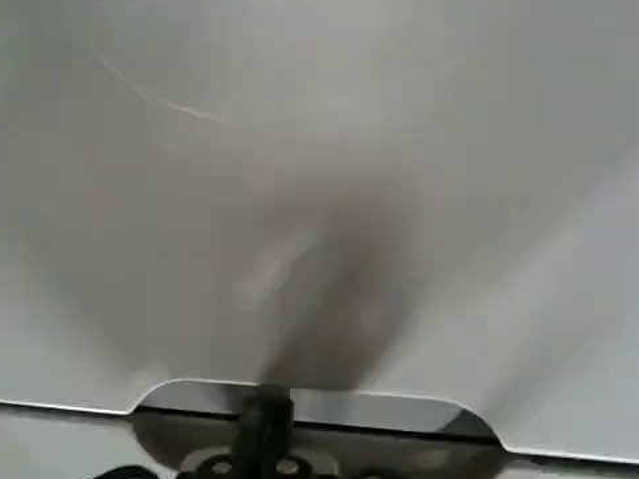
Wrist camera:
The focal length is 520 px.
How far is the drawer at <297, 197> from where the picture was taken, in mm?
150 millimetres
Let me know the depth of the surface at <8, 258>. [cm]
16 centimetres
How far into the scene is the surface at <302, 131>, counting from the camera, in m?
0.15 metres
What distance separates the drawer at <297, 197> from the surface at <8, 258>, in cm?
10 centimetres
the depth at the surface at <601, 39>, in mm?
140 millimetres
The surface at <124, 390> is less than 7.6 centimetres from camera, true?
no
